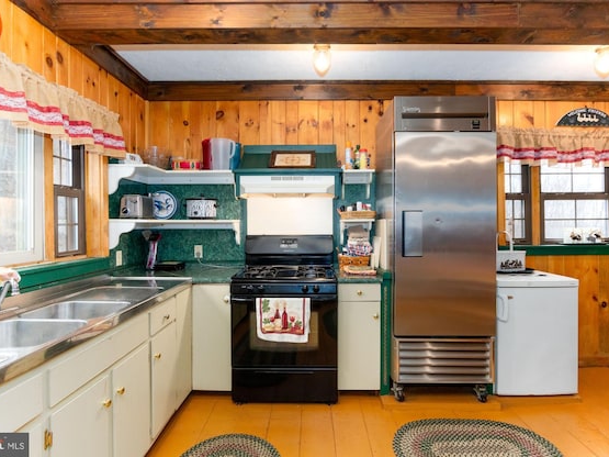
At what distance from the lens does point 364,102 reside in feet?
11.1

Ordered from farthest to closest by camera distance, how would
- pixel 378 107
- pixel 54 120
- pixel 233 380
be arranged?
pixel 378 107
pixel 233 380
pixel 54 120

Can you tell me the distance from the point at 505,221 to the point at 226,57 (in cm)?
277

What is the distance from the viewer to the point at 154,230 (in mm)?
3366

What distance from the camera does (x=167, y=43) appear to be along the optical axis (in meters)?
2.33

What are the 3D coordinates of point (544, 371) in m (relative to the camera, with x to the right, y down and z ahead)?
(1.72, 1.03, 2.72)

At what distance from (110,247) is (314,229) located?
1.61 m

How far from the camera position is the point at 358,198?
11.0 ft

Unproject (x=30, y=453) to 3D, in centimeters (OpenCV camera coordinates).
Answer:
(-85, 69, 118)

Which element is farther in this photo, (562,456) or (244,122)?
(244,122)

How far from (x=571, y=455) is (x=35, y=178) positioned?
11.1ft

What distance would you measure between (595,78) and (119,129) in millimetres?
3975

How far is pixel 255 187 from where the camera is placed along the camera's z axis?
3139mm

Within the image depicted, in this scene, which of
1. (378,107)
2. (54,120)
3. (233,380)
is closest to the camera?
(54,120)

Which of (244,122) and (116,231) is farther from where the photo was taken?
(244,122)

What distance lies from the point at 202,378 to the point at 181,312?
0.56m

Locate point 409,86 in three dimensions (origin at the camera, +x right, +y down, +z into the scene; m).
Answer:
(0.93, -1.25, 3.34)

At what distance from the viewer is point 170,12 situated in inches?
84.7

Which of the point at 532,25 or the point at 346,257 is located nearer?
the point at 532,25

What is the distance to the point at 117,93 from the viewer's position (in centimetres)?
291

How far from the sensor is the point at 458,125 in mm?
2630

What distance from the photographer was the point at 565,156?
3376 millimetres

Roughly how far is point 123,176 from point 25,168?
662 mm
